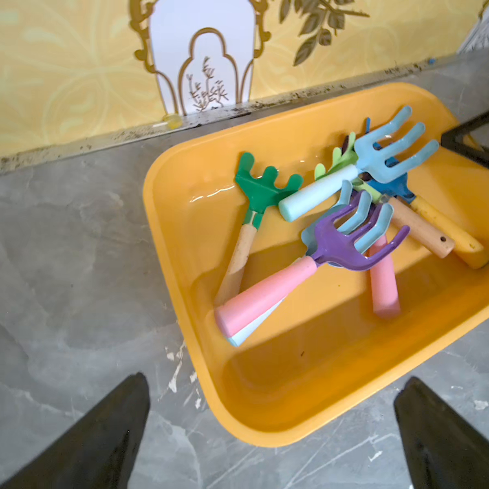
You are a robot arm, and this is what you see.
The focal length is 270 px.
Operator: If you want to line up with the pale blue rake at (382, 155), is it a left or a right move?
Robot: right
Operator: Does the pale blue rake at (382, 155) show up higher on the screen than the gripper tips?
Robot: yes
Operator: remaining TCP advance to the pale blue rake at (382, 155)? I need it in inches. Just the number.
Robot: 10.7
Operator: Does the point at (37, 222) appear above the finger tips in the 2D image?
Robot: yes
